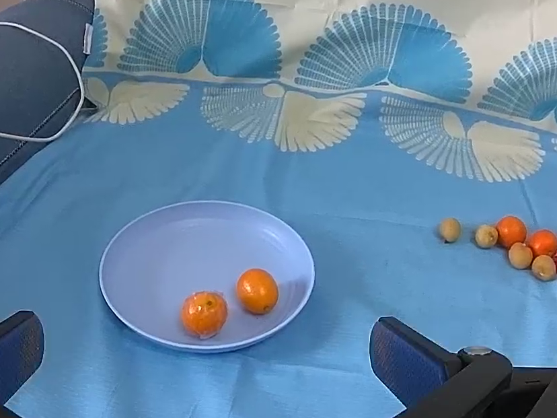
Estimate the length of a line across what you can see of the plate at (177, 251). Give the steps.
True size ≈ 19.1 cm
Edges: (99, 276), (314, 276)
Size in the image = 314 - 99 = 215 px
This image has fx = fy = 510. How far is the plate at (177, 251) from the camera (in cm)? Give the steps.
Distance = focal length * true size / size in the image = 510 * 19.1 / 215 = 45.3 cm
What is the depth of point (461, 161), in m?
0.613
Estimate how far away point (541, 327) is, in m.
0.386
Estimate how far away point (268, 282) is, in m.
0.422
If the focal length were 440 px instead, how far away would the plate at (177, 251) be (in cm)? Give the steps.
Distance = focal length * true size / size in the image = 440 * 19.1 / 215 = 39.1 cm
